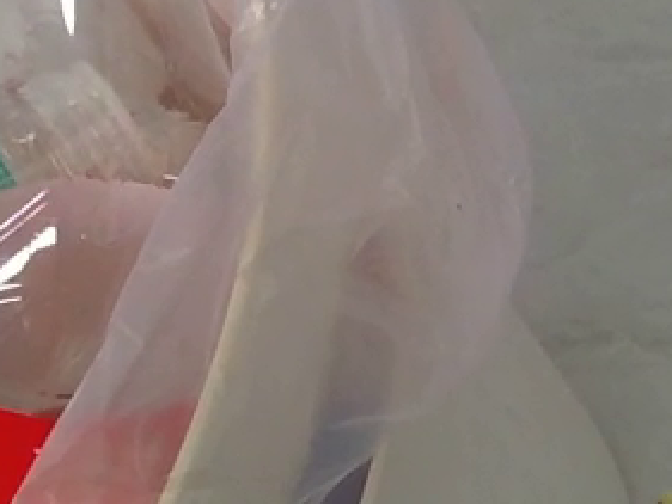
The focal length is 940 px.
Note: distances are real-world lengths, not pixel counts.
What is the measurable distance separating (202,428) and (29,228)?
44 millimetres

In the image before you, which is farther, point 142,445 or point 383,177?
point 383,177

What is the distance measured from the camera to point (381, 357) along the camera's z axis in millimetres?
147

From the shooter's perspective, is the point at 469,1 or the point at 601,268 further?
the point at 469,1

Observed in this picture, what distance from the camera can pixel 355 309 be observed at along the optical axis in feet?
0.460

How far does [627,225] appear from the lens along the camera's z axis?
0.442 metres

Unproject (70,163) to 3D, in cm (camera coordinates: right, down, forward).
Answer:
(-4.1, -1.4, 14.1)

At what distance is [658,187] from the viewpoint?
0.442 m

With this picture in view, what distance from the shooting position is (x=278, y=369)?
12.8 centimetres

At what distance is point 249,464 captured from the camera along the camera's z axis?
125mm

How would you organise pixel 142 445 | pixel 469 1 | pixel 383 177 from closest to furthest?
pixel 142 445
pixel 383 177
pixel 469 1

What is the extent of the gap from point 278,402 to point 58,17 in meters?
0.063

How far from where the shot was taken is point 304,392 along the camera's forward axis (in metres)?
0.131

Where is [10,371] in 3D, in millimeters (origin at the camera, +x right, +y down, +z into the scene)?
(-48, 18, 136)

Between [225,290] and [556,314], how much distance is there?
0.336 m

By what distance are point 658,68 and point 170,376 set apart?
0.403 m

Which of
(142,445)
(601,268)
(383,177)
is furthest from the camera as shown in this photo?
(601,268)

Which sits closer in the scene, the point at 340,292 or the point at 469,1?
the point at 340,292

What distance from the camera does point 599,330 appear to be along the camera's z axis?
42.7 cm

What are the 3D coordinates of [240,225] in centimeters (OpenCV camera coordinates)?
(-1.3, -0.4, 12.6)

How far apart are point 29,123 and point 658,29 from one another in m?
0.407

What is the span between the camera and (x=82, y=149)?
141 millimetres

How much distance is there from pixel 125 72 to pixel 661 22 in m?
0.401
